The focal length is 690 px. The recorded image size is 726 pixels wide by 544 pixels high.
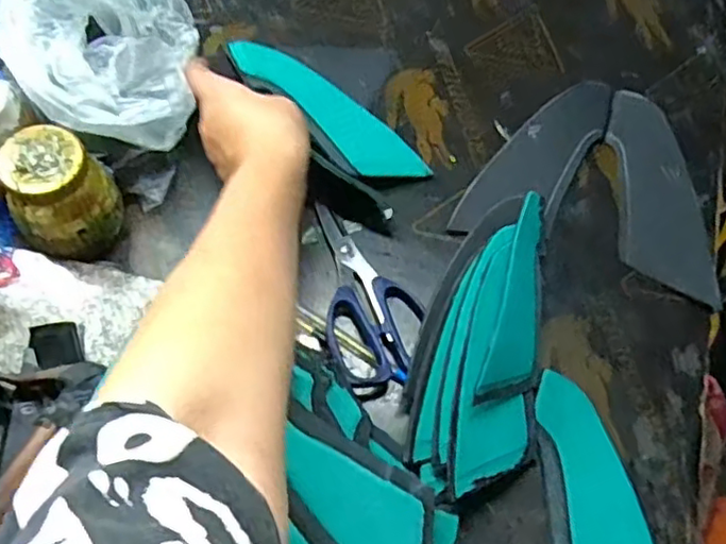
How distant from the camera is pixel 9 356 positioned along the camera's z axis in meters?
0.464

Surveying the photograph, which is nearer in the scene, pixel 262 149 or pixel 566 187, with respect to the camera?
pixel 262 149

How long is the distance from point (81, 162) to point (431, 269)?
0.259m

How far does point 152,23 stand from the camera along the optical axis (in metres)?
0.502

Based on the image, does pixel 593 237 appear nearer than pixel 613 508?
No

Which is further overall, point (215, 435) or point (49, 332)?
point (49, 332)

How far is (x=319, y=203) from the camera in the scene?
54.3cm

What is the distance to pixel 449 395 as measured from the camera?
0.450 metres

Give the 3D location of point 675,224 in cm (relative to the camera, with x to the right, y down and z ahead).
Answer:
(24.8, -3.8, 54.9)

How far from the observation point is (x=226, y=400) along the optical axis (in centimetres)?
27.7

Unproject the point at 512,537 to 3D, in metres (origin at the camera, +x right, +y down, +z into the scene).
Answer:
(0.097, 0.172, 0.450)

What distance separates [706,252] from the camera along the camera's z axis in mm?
536

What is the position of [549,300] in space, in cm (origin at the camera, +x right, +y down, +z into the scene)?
(14.1, 2.1, 52.4)

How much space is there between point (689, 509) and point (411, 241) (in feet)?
0.883

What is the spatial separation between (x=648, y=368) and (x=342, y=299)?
0.750 ft

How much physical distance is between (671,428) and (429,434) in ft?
0.579

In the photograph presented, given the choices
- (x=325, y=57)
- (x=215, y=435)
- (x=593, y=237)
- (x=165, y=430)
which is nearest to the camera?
(x=165, y=430)

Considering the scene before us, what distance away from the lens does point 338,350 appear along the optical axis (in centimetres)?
48.8

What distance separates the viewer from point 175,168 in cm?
55.7

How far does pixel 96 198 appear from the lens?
0.478 metres

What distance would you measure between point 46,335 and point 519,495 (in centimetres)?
32.8

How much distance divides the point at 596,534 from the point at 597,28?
46.0 cm

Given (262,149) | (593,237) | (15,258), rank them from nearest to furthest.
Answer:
(262,149) → (15,258) → (593,237)
